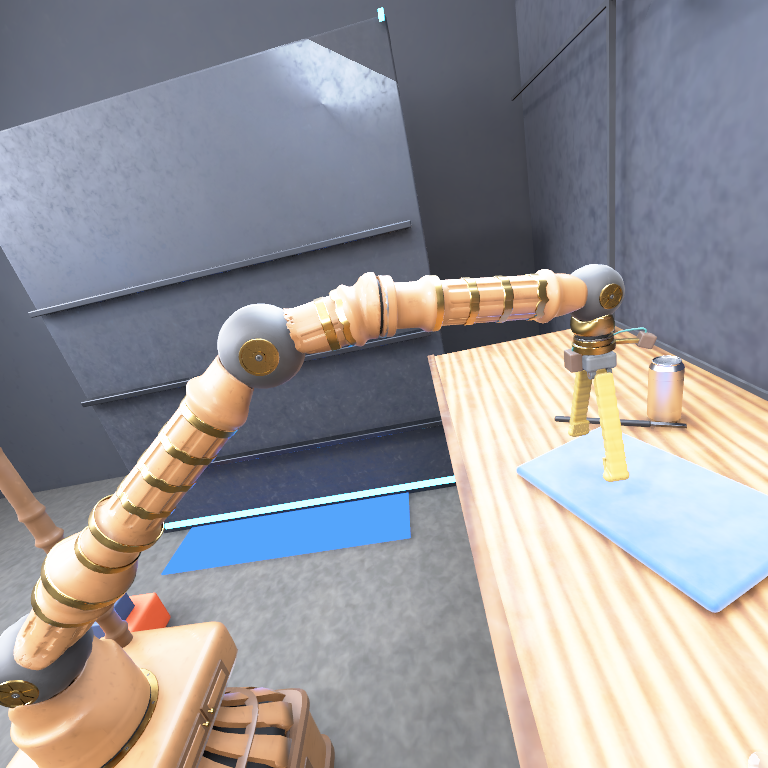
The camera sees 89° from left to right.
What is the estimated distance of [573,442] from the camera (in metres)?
0.941

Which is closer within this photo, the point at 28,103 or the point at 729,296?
the point at 729,296

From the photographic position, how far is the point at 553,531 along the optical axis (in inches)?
29.27

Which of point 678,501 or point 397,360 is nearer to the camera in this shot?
point 678,501

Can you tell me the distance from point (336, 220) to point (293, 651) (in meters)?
1.837

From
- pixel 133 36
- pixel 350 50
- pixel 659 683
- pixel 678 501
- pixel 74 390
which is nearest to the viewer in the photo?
pixel 659 683

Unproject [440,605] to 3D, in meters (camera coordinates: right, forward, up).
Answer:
(0.237, 1.637, -0.927)

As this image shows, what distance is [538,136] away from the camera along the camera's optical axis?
204.9 centimetres

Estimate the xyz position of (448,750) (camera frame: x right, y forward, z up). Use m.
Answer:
(0.197, 1.196, -1.121)

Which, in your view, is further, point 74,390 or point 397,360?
point 74,390

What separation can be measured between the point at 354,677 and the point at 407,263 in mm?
1702

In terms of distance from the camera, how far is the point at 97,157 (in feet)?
5.507

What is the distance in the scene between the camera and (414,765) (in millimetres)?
1182

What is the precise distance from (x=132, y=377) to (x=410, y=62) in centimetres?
232.1

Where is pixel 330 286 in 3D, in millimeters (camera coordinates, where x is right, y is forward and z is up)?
(-255, 1865, 465)

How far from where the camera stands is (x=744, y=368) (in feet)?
3.337

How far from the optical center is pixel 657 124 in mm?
1160

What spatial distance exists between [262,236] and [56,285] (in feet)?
3.481

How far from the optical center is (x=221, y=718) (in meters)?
0.928

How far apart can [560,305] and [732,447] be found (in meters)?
0.579

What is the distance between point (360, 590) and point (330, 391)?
96.8 centimetres

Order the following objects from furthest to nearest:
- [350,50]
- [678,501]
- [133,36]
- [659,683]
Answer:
[133,36] → [350,50] → [678,501] → [659,683]

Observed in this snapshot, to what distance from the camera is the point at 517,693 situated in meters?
0.513
